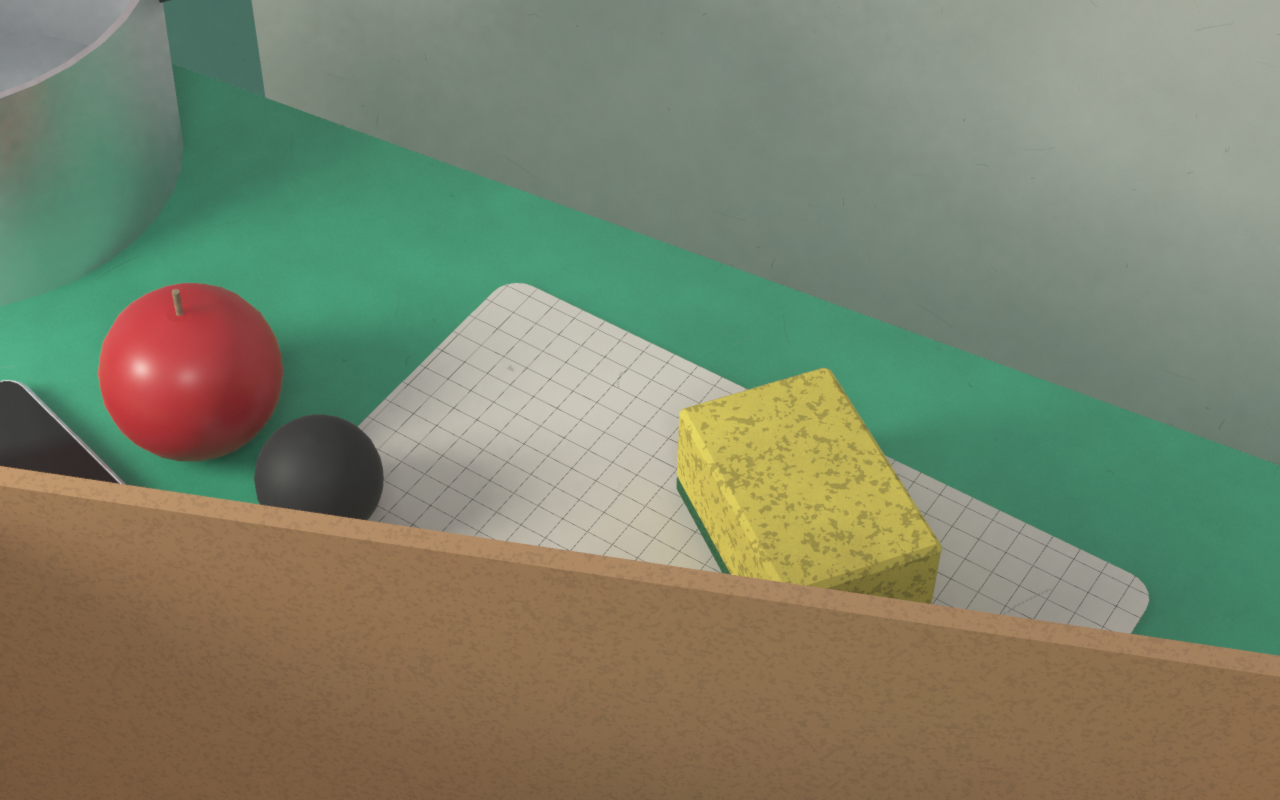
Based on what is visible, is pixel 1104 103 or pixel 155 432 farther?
pixel 1104 103

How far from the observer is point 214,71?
2.38 m

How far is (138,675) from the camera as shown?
0.59 meters

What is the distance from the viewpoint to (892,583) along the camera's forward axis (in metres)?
0.70

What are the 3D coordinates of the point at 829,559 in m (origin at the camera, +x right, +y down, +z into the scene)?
(0.059, 0.050, 0.691)

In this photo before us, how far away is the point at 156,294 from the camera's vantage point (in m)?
0.75

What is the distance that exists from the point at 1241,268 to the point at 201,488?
568 mm

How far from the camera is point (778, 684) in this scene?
54.3 centimetres

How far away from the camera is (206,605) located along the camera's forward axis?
56.2 cm

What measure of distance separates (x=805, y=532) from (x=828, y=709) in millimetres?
155

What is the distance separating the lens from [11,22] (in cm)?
92.0

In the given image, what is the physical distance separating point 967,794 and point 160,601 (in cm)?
21.2

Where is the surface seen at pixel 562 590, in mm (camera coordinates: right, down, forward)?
(-19, 46, 531)

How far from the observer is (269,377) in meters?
0.75

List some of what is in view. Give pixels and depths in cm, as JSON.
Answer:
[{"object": "sponge", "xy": [802, 492], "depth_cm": 70.9}]

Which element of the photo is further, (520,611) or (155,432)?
(155,432)

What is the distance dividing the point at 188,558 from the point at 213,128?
14.89 inches
